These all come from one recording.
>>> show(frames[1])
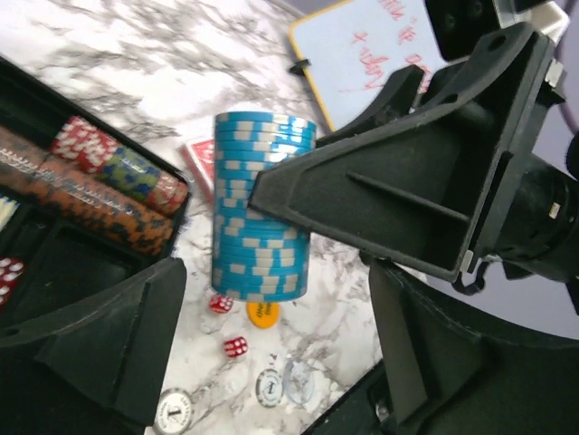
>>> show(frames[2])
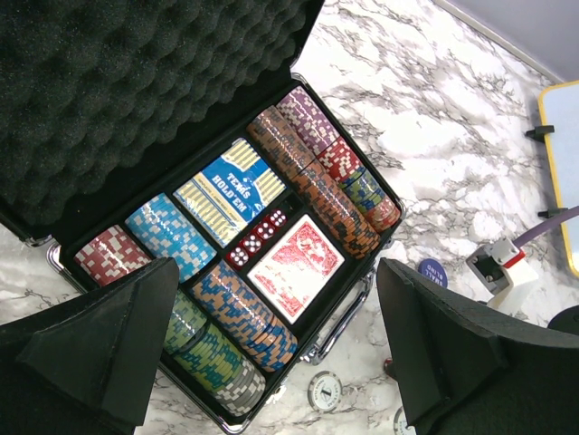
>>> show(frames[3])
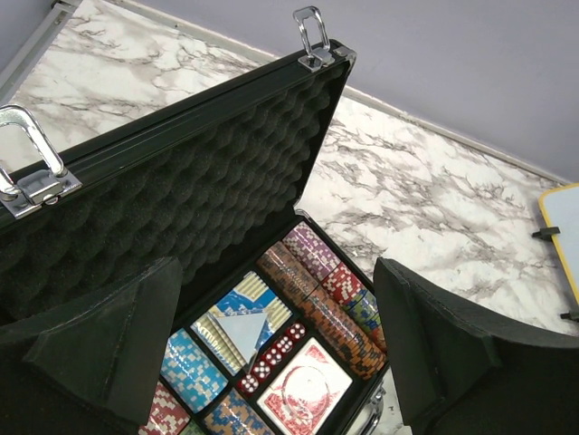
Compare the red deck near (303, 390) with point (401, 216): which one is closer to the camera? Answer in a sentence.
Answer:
In the comparison between the red deck near (303, 390) and point (401, 216), the closer to the camera is the red deck near (303, 390).
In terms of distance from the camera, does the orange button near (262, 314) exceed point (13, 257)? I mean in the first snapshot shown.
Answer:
Yes
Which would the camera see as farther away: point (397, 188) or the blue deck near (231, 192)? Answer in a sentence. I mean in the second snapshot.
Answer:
Looking at point (397, 188) and the blue deck near (231, 192), the one further back is point (397, 188).
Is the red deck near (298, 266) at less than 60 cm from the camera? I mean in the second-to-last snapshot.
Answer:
Yes
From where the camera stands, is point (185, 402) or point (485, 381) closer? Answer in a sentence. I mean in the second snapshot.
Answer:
Out of point (185, 402) and point (485, 381), closest to the camera is point (485, 381).
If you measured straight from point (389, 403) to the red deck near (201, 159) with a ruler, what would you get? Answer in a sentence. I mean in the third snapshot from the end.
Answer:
The segment joining point (389, 403) and the red deck near (201, 159) has a length of 43.8 cm.
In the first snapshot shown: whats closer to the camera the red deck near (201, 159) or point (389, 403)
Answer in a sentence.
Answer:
Of the two, the red deck near (201, 159) and point (389, 403), the one nearest the camera is the red deck near (201, 159).
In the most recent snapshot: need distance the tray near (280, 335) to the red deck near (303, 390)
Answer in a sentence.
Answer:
The 3D distance between the tray near (280, 335) and the red deck near (303, 390) comes to 5.9 cm.
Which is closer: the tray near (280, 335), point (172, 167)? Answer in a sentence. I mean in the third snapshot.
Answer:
In the depth comparison of the tray near (280, 335) and point (172, 167), the closer one is point (172, 167).
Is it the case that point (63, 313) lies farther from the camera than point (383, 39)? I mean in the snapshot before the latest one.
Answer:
No
